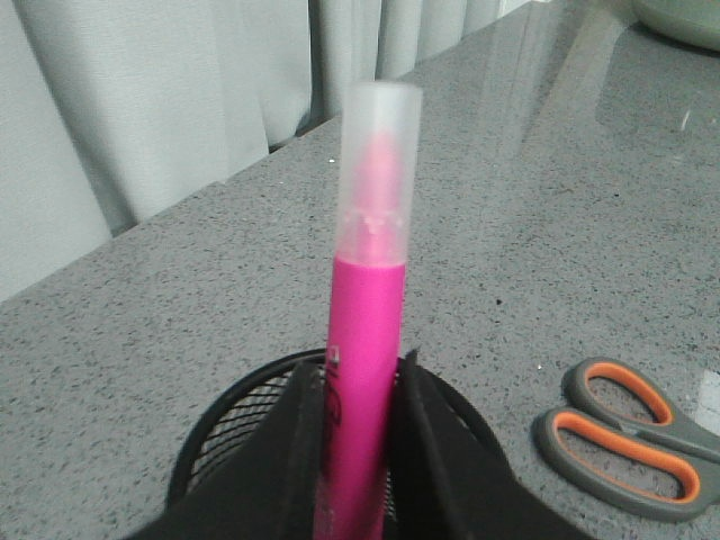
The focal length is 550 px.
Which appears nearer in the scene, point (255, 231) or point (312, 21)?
point (255, 231)

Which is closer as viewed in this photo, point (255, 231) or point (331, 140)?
point (255, 231)

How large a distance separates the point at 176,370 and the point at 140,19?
19.3 centimetres

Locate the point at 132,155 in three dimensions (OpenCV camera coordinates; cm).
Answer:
(-14.4, -5.8, 35.3)

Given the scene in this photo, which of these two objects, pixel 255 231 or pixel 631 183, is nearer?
pixel 255 231

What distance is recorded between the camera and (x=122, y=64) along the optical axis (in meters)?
0.318

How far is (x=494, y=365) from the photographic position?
29.9cm

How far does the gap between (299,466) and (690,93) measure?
0.679 metres

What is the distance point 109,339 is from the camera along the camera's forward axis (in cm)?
29.5

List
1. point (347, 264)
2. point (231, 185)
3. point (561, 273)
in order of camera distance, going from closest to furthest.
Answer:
point (347, 264) → point (561, 273) → point (231, 185)

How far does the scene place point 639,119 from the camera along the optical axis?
55.4 centimetres

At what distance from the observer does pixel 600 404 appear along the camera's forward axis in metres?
0.274

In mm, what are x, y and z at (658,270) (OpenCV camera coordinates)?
(199, 15, 373)

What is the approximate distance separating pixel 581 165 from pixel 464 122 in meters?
0.115

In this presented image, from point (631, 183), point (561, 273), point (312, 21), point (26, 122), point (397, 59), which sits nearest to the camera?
point (26, 122)

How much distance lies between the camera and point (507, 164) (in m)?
0.468

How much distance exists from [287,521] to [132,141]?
0.323 m

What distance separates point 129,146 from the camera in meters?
0.348

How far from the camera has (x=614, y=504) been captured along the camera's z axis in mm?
242

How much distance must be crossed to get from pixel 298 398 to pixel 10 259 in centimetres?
27.5

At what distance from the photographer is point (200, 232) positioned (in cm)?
36.9

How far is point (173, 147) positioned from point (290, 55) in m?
0.161

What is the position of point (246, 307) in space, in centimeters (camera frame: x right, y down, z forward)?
(-6.6, 3.5, 32.0)
